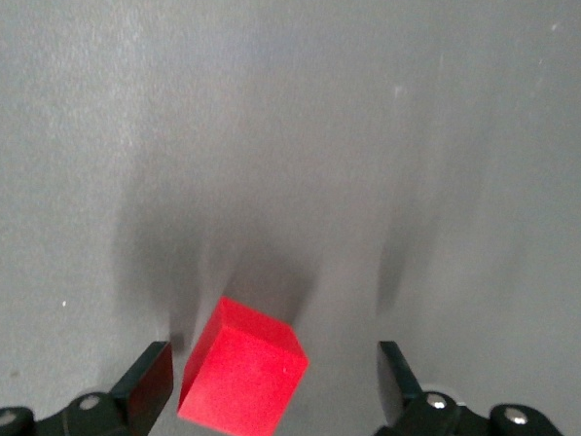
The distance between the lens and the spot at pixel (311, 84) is 15.8 cm.
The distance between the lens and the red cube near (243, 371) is 12.5 cm.
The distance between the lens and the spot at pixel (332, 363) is 17.1 cm.
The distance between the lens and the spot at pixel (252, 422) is 12.7 cm.
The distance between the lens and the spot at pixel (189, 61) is 14.8 cm.
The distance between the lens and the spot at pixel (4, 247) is 14.1 cm.
